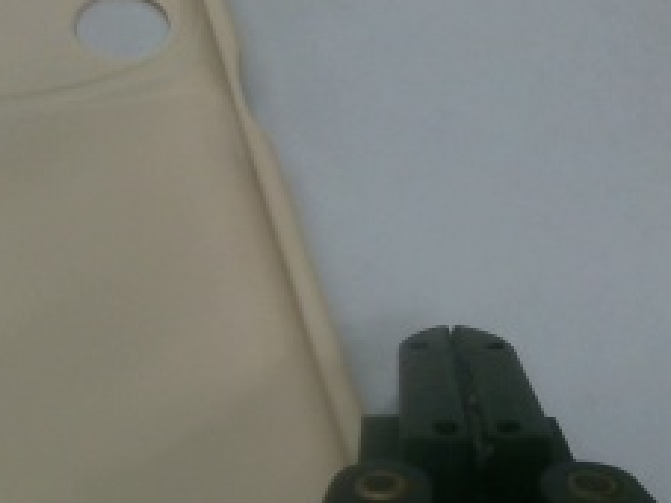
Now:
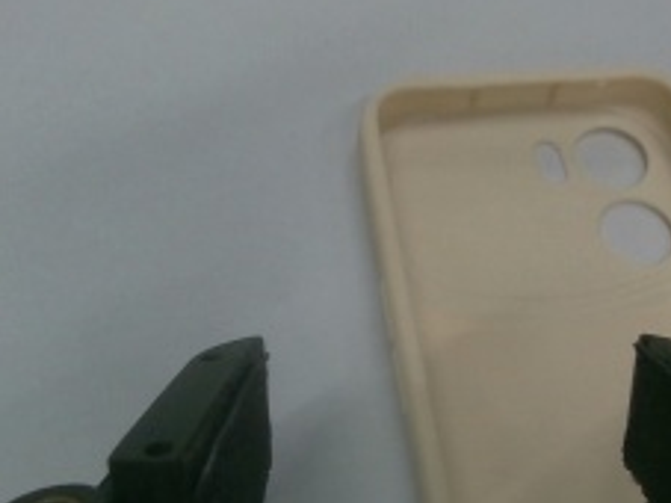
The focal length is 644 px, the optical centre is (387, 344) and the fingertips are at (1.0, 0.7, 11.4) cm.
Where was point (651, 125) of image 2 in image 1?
out of view
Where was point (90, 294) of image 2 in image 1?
out of view
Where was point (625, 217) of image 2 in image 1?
[111, 10]
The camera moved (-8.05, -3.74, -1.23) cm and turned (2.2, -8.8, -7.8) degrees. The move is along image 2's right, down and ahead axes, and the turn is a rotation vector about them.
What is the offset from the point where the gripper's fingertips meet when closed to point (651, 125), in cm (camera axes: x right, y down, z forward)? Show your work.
In image 1: out of view, so can't triangulate
Depth by eye ~ 16.3 cm
Right of the camera = (x - centre x) * depth / focal length = (651 - 387) * 16.3 / 644 = 6.7 cm
Down from the camera = (y - centre y) * depth / focal length = (125 - 344) * 16.3 / 644 = -5.5 cm
Offset = (right, down, depth) - fingertips = (6.7, -5.5, 16.3) - (1.0, 0.7, 11.4) = (5.7, -6.2, 4.9) cm
Would the fingertips close on that exact spot? no
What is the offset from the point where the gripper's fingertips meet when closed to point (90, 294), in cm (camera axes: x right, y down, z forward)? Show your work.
In image 1: out of view, so can't triangulate
Depth by eye ~ 13.2 cm
Right of the camera = (x - centre x) * depth / focal length = (90 - 387) * 13.2 / 644 = -6.1 cm
Down from the camera = (y - centre y) * depth / focal length = (294 - 344) * 13.2 / 644 = -1.0 cm
Offset = (right, down, depth) - fingertips = (-6.1, -1.0, 13.2) - (1.0, 0.7, 11.4) = (-7.1, -1.7, 1.8) cm
Would the fingertips close on that exact spot? no
